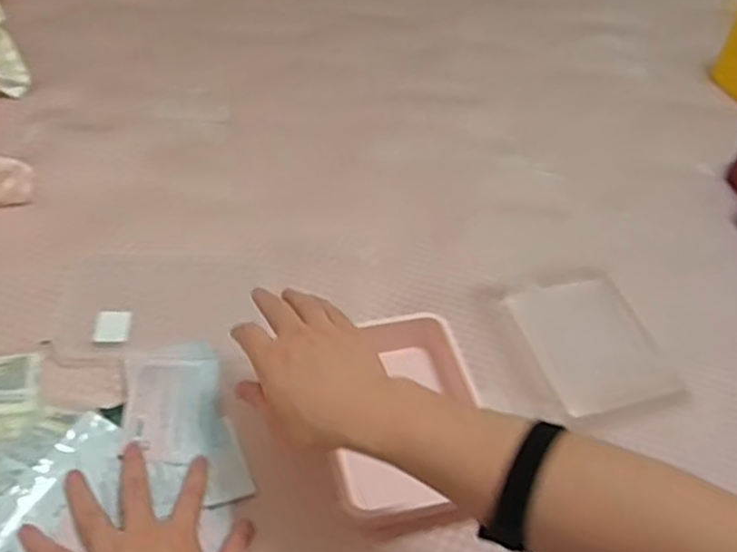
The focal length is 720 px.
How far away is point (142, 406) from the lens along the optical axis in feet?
2.14

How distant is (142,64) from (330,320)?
2.145ft

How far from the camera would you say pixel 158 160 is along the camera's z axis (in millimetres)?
891

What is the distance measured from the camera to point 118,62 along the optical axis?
1053 mm

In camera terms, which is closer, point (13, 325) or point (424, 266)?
point (13, 325)

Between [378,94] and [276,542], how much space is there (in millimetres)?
676

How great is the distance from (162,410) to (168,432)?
2.6cm

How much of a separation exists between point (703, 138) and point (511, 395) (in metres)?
0.60

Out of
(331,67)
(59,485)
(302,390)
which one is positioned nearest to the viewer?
(302,390)

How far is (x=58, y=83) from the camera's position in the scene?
101.0cm

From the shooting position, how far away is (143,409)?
2.131 feet

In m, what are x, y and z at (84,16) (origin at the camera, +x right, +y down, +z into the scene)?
(-0.429, -0.392, 1.129)

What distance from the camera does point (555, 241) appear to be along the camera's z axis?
85.5 centimetres

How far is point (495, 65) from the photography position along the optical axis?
45.52 inches

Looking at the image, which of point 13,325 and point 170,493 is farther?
point 13,325

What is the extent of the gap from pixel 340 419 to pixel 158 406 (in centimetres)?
25.3

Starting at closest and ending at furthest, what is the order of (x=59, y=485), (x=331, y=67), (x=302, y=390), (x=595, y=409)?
(x=302, y=390) < (x=59, y=485) < (x=595, y=409) < (x=331, y=67)

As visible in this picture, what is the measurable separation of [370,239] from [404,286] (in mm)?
70

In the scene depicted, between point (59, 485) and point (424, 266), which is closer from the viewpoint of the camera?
point (59, 485)

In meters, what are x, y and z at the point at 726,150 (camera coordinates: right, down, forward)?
(0.504, -0.175, 0.995)

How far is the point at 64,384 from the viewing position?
2.205ft

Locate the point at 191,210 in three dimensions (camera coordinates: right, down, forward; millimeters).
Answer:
(-200, -73, 828)

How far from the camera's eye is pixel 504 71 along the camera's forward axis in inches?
45.25
